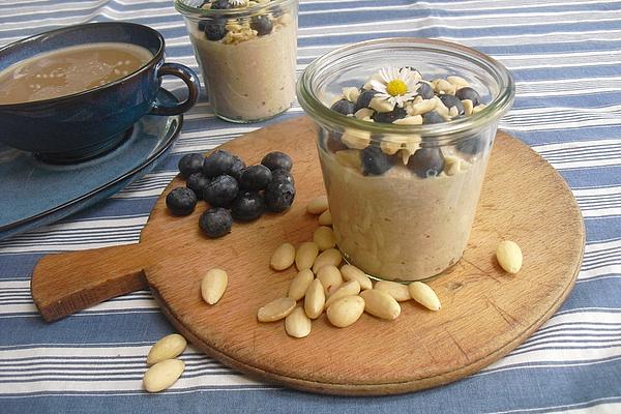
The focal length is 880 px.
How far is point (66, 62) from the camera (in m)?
0.498
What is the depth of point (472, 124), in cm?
34.8
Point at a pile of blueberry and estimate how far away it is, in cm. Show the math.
Location: (232, 188)
Endpoints: (166, 197), (293, 182)
Apparent size = √((293 - 166)² + (197 - 182)²) = 128 px
True size ≈ 6.4 cm
Distance from the camera = focal length · true size / apparent size = 880 · 6.4 / 128 = 44.0 cm
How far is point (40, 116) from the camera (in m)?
0.430
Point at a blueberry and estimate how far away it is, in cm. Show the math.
Location: (426, 161)
Endpoints: (408, 166), (443, 158)
Apparent size = √((443 - 408)² + (166 - 158)²) = 36 px
True size ≈ 1.4 cm
Distance from the camera = focal length · true size / apparent size = 880 · 1.4 / 36 = 34.2 cm
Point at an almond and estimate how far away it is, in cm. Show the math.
Location: (167, 349)
Endpoints: (147, 359), (184, 338)
Apparent size = √((184 - 147)² + (359 - 338)²) = 43 px
True size ≈ 1.8 cm
Distance from the camera = focal length · true size / apparent size = 880 · 1.8 / 43 = 36.8 cm
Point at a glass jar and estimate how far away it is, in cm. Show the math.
Location: (415, 158)
Endpoints: (401, 281), (407, 38)
Apparent size = √((407 - 401)² + (281 - 38)²) = 243 px
True size ≈ 10.3 cm
Distance from the camera = focal length · true size / apparent size = 880 · 10.3 / 243 = 37.3 cm
